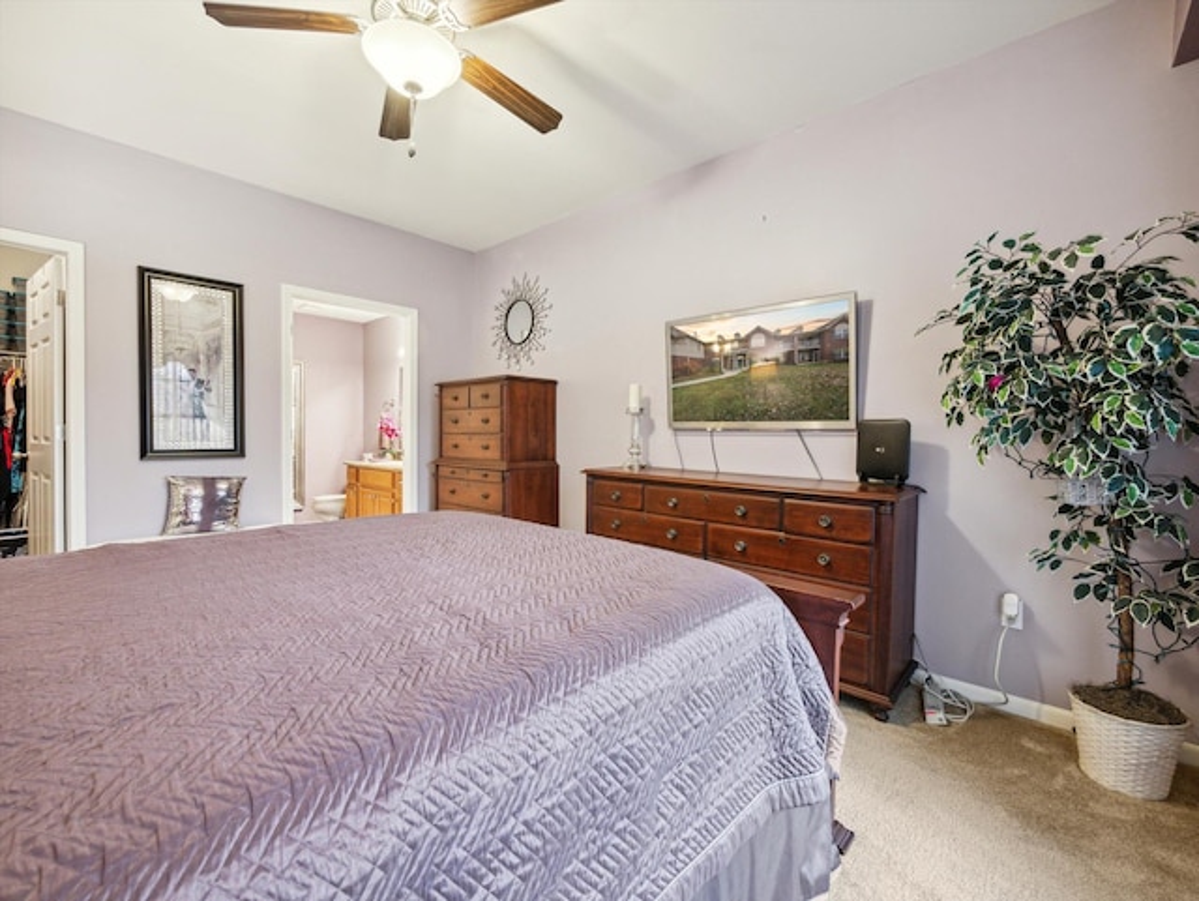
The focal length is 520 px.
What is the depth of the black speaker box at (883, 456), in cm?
233.2
